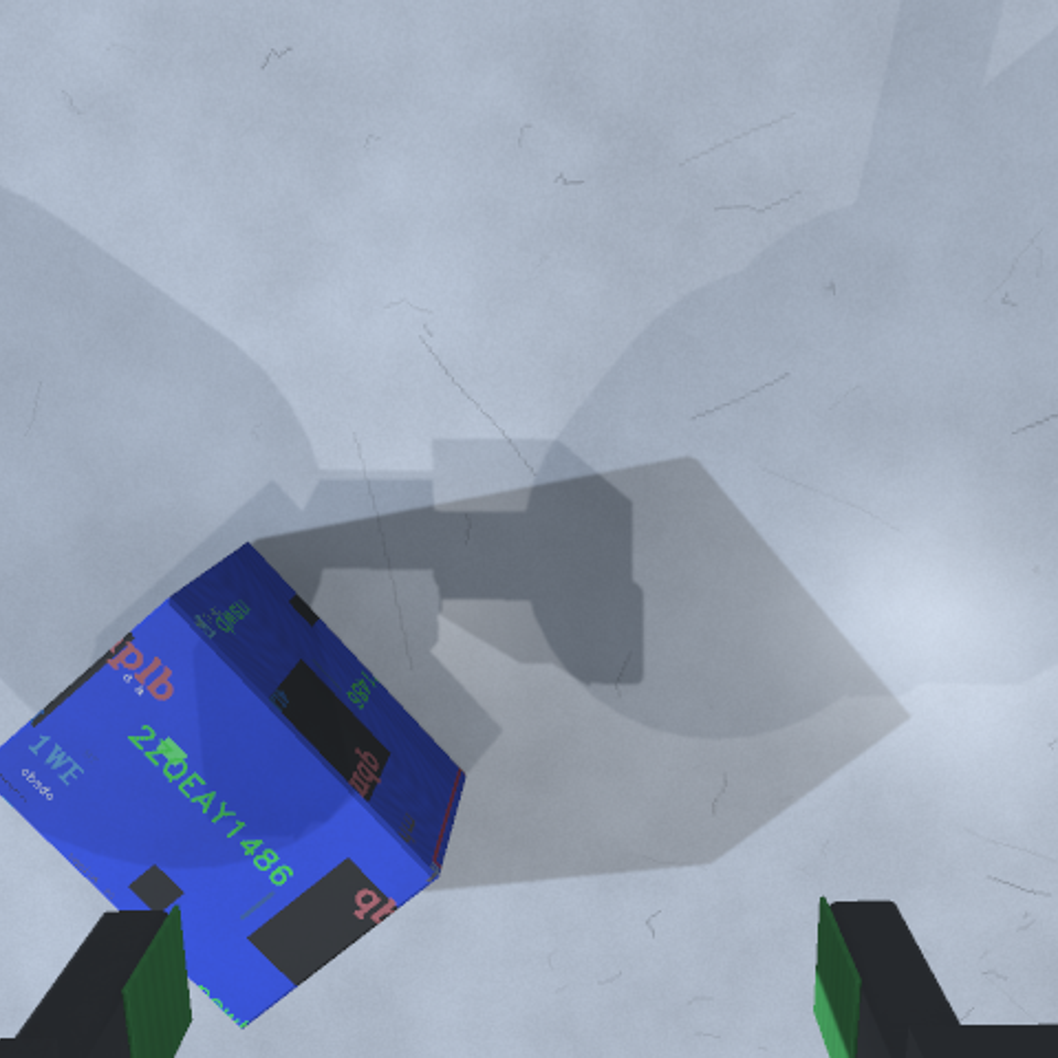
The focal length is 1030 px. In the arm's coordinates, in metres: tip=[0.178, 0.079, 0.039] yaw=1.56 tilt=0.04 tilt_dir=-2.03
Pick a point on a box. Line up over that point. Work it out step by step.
Box: pixel (239, 783)
Going straight down, the gripper lands at: (533, 738)
Offset right in the picture ~ -0.052 m
Offset up in the picture ~ 0.010 m (measured parallel to the ground, though from here the point appears below the landing spot)
Picture right, in the arm's axes = (cos(yaw), sin(yaw)) = (cos(1.56), sin(1.56)) = (0.011, 1.000)
Picture up, in the arm's axes = (-sin(yaw), cos(yaw)) = (-1.000, 0.011)
Move = offset right * picture right + offset up * picture up = -0.052 * (0.011, 1.000) + 0.010 * (-1.000, 0.011) = (-0.011, -0.052) m
Goal = tip + move = (0.178, 0.079) + (-0.011, -0.052) = (0.167, 0.027) m
Length of the move = sqrt((-0.011)**2 + (-0.052)**2) = 0.053 m
Lined up already (within 0.02 m)? 0.053 >= 0.02, so no
